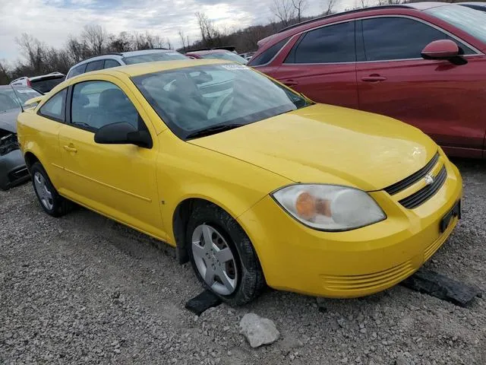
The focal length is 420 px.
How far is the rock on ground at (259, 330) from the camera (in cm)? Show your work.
Opposite edges: (239, 331), (279, 331)
Physical span ~ 22.2 cm
Span in the image = 279 - 239 = 40 px
Distance = focal length * physical span / span in the image = 420 * 22.2 / 40 = 233.1 cm
